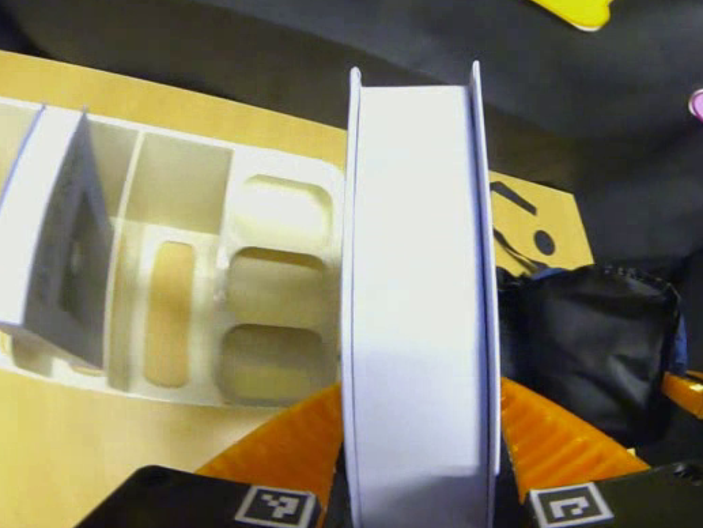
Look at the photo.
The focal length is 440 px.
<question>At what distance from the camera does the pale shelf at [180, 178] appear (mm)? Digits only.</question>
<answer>367</answer>
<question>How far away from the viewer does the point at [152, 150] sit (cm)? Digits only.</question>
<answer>32.5</answer>
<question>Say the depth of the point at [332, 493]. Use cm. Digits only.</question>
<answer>8.8</answer>
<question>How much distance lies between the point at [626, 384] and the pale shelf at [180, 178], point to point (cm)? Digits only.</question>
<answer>48.3</answer>
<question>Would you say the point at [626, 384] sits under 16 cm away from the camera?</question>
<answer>No</answer>
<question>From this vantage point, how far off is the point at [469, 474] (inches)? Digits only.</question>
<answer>3.9</answer>
